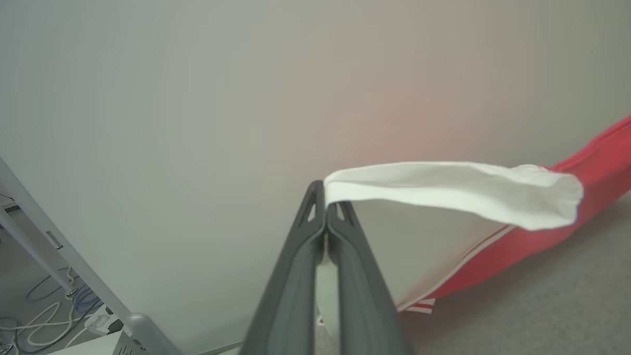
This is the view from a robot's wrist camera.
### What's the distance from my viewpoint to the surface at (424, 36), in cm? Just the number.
35.0

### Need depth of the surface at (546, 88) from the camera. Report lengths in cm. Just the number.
41.2

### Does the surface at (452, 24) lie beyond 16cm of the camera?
yes

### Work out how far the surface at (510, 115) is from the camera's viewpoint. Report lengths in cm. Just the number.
42.3

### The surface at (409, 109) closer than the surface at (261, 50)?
no

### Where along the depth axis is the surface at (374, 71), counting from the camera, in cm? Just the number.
35.8

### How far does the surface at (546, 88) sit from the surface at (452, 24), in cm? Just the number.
21.7

